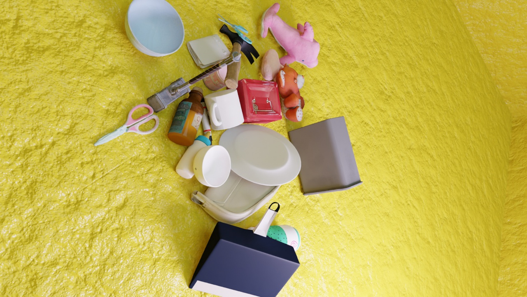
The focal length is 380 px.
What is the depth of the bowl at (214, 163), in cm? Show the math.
Opposite edges: (211, 145), (211, 187)
Actual span parallel to the image plane ~ 10.6 cm
Span in the image = 187 - 145 = 42 px
Depth = focal length * actual span / span in the image = 380 * 10.6 / 42 = 95.9 cm
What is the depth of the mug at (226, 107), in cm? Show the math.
Opposite edges: (219, 91), (229, 128)
Actual span parallel to the image plane ~ 10.4 cm
Span in the image = sqrt((229 - 219)**2 + (128 - 91)**2) = 38 px
Depth = focal length * actual span / span in the image = 380 * 10.4 / 38 = 104.0 cm
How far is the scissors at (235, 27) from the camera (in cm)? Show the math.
Opposite edges: (218, 14), (252, 42)
Actual span parallel to the image plane ~ 13.4 cm
Span in the image = sqrt((252 - 218)**2 + (42 - 14)**2) = 44 px
Depth = focal length * actual span / span in the image = 380 * 13.4 / 44 = 115.7 cm
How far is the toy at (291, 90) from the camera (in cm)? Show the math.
Opposite edges: (289, 66), (289, 120)
Actual span parallel to the image plane ~ 17.3 cm
Span in the image = 120 - 66 = 54 px
Depth = focal length * actual span / span in the image = 380 * 17.3 / 54 = 121.7 cm
